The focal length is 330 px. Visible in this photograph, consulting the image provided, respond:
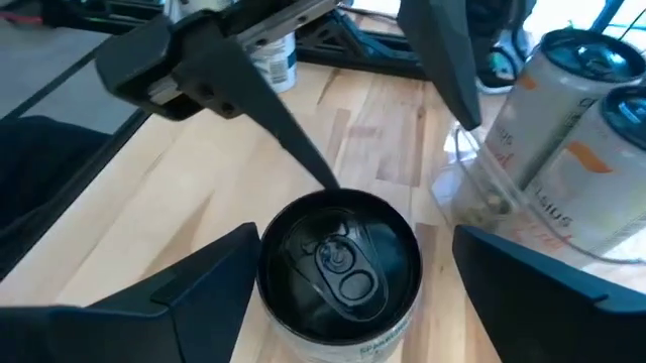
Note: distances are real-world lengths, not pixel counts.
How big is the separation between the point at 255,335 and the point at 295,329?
0.164 meters

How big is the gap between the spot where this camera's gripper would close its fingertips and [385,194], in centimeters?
21.2

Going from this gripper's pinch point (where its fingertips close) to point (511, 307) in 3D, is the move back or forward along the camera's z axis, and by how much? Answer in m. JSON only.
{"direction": "back", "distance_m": 0.032}

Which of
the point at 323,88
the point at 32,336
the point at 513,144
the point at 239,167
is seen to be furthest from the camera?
the point at 323,88

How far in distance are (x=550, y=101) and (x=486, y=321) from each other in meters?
0.150

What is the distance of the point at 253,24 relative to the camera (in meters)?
0.141

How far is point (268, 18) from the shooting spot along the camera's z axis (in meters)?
0.142

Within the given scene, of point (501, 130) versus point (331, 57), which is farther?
point (331, 57)

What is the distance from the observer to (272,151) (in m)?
0.349

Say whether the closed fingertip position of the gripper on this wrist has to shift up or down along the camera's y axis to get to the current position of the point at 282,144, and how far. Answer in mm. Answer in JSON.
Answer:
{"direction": "up", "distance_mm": 33}

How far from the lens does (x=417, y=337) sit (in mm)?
237

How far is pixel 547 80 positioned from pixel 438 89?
7.9 centimetres

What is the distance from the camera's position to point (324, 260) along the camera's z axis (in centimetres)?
10.5

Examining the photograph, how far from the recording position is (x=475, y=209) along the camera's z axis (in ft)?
0.891

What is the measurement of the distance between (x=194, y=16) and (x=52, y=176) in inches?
12.02

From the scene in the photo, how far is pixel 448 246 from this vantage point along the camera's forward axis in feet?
0.927

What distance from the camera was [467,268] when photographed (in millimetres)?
97

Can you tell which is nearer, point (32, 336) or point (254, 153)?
point (32, 336)

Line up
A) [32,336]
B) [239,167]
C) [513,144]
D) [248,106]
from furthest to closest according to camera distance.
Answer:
[239,167]
[513,144]
[248,106]
[32,336]

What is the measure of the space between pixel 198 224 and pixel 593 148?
11.21 inches

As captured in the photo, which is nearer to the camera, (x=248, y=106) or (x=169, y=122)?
(x=248, y=106)

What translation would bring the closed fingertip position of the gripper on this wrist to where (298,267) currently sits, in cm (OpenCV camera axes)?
(-2.0, 0.9, -0.5)

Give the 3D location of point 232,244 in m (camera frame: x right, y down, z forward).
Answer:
(-0.026, 0.017, 0.087)

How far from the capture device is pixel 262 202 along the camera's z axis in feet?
1.013

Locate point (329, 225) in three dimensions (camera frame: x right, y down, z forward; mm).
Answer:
(0, 15, 113)

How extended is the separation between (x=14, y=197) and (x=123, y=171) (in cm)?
9.7

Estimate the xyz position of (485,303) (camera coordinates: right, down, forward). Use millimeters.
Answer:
(42, 33, 88)
